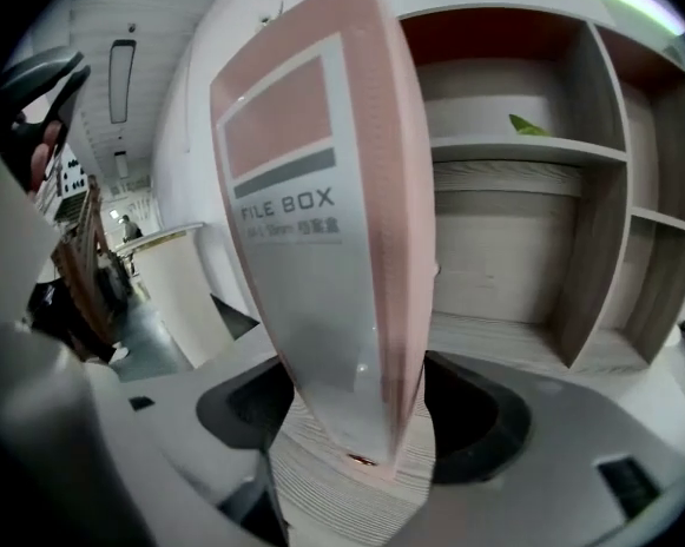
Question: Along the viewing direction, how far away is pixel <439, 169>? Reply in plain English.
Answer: Looks like 26.1 cm.

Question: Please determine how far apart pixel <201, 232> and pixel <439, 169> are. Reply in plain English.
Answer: Around 152.3 cm, point to point.

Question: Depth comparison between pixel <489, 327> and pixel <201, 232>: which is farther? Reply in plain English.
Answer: Pixel <201, 232> is further.

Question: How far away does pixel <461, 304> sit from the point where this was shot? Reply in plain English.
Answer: About 34.7 cm from the camera.

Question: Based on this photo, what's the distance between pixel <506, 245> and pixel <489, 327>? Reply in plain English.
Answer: Somewhere around 17.5 cm.

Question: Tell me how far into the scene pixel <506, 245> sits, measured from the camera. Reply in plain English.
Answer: Close to 25.4 cm.

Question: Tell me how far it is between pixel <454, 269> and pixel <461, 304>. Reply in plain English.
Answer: That's roughly 8.8 cm.

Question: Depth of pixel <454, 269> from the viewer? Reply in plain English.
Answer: I'd say 33.1 cm.

